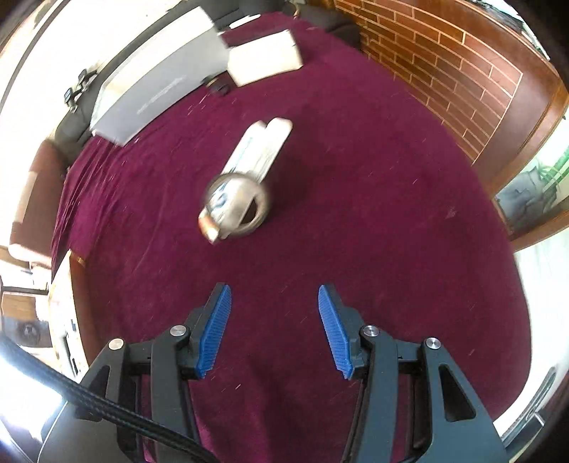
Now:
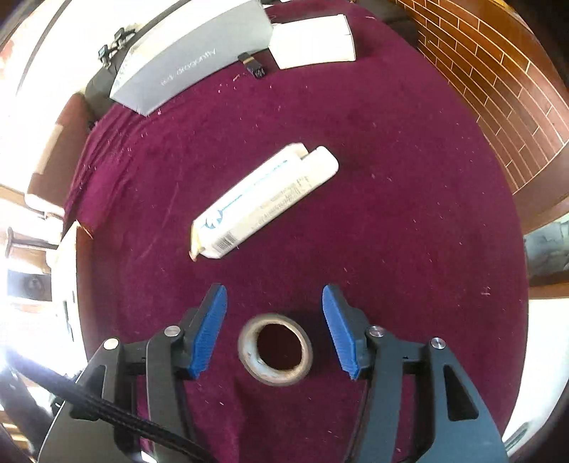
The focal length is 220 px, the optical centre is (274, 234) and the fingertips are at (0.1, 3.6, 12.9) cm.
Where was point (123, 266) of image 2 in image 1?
[121, 280]
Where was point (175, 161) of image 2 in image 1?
[159, 176]
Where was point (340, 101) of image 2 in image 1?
[295, 103]
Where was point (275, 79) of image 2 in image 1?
[236, 95]
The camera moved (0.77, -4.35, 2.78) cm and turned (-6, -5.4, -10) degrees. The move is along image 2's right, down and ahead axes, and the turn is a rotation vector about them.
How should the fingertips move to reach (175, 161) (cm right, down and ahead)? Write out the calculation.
In image 1: (159, 176)
Lens distortion: too large to triangulate
Estimated depth ~ 25.6 cm
Right of the camera ~ -12.9 cm
Down from the camera ~ -9.5 cm
Offset = (right, down, depth) - fingertips = (-12.9, -9.5, 25.6) - (0.1, 3.6, 12.9) = (-13.0, -13.1, 12.7) cm
Would closing now pinch that exact spot? no
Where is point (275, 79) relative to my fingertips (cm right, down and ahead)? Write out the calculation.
In image 1: (236, 95)
Lens distortion: large, but it mostly cancels out here
Without the rotation = (236, 95) rotated by (6, 5.4, 10) degrees = (283, 58)
Shift in y = 58 - 79 = -21 px
Pixels from centre = 58 - 234 = -176 px
Depth = (focal length * move down - pixels from centre * move ahead) / shift = (220 * (-4.35) - (-176) * 2.78) / (-21) = (-957 - (-489.28)) / (-21) = -467.72 / (-21) = 22.3 cm
Right of the camera ~ 0.1 cm
Down from the camera ~ -19.1 cm
Offset = (right, down, depth) - fingertips = (0.1, -19.1, 22.3) - (0.1, 3.6, 12.9) = (0.0, -22.7, 9.4) cm
Would closing now pinch that exact spot? no
